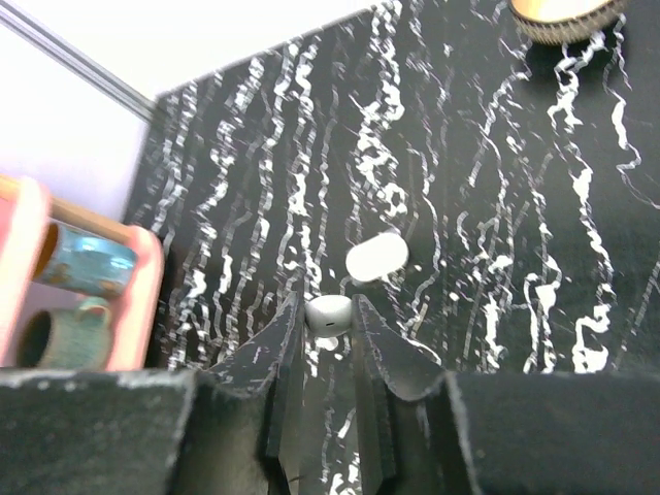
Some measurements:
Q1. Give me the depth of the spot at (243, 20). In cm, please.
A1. It's 64.0cm away.

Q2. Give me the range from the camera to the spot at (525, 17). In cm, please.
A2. 38.6cm or so.

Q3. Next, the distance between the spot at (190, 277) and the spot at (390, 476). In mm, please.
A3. ~577mm

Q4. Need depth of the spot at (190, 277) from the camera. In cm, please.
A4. 58.9cm or so.

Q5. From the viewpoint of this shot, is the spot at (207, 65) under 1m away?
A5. Yep

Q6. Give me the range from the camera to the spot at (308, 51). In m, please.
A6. 0.632m from the camera.

